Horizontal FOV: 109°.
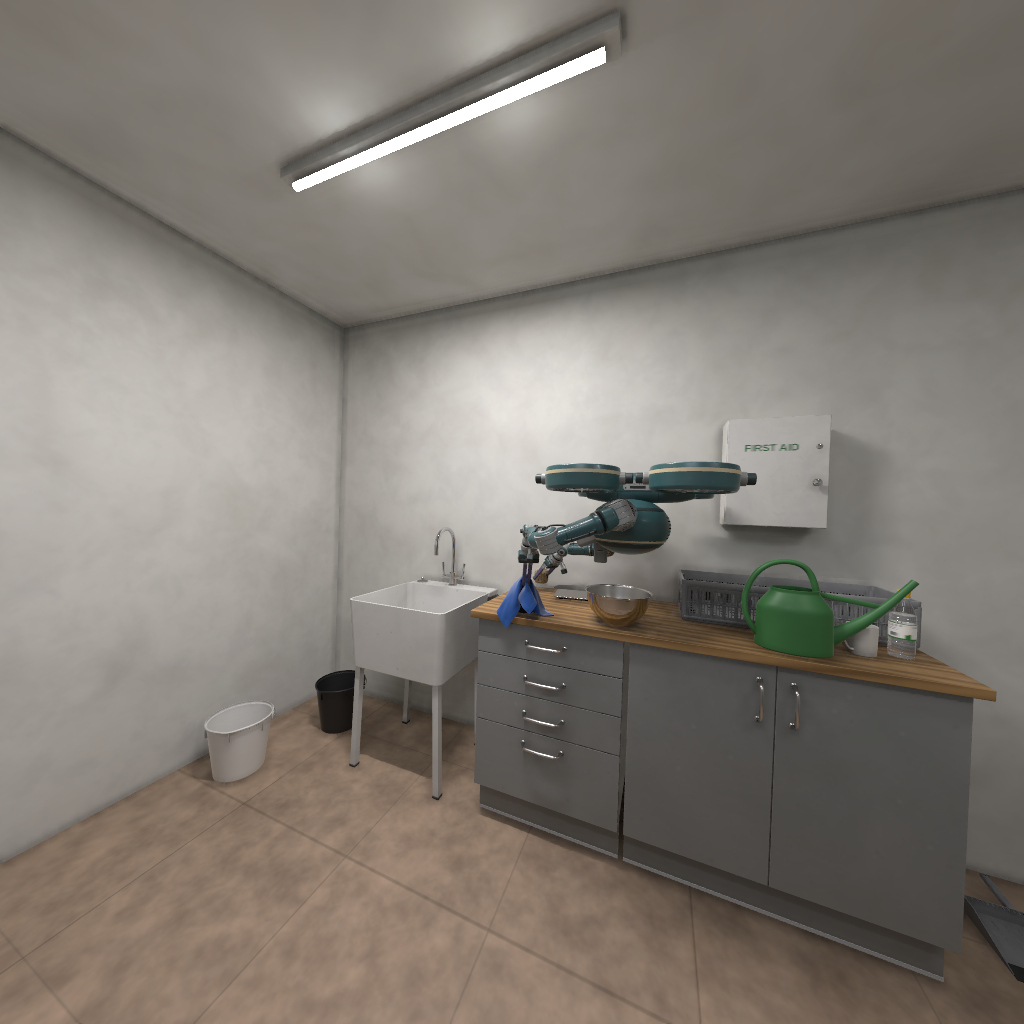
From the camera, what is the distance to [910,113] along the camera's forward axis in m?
1.12

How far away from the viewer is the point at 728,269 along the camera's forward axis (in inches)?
67.82

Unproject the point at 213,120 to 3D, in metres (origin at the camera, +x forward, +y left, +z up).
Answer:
(1.214, 0.994, 1.304)

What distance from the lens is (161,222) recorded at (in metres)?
1.67

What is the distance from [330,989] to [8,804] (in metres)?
1.39

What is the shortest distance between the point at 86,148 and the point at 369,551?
208.2cm

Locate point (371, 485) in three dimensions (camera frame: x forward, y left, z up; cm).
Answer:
(253.3, 97.7, 18.4)

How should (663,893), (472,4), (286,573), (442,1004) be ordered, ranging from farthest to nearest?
1. (286,573)
2. (663,893)
3. (442,1004)
4. (472,4)

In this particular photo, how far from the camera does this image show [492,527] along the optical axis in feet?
7.16

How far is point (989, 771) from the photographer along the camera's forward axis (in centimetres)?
139.2

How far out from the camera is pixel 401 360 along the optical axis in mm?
2439

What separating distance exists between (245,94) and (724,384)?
2051 mm

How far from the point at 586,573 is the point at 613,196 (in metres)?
1.68

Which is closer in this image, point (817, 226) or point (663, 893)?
point (663, 893)

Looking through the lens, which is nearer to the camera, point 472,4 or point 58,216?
point 472,4

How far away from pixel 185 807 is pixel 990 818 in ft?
10.66

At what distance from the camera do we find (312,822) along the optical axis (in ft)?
5.00

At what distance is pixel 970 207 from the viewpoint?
1415mm

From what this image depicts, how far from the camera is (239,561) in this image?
6.648 ft

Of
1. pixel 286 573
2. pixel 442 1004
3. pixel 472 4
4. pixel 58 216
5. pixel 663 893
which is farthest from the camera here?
pixel 286 573

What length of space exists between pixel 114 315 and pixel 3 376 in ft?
1.47

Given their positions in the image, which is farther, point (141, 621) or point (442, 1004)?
point (141, 621)

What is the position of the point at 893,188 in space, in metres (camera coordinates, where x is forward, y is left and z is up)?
(1.381, -1.446, 1.226)
